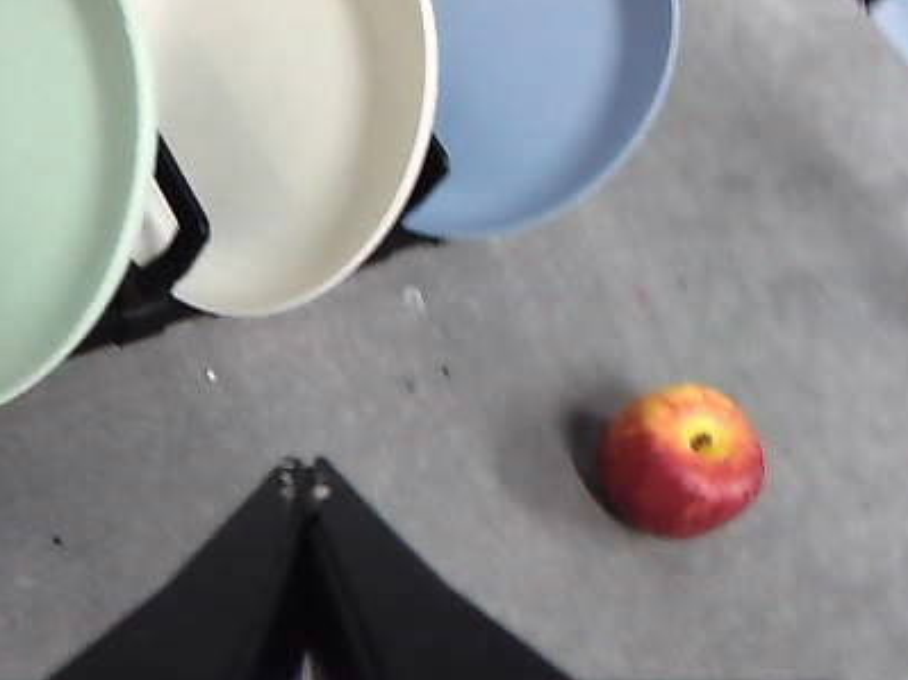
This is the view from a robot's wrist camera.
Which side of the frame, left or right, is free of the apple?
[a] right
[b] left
[b] left
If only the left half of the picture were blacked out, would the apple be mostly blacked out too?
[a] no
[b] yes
[a] no
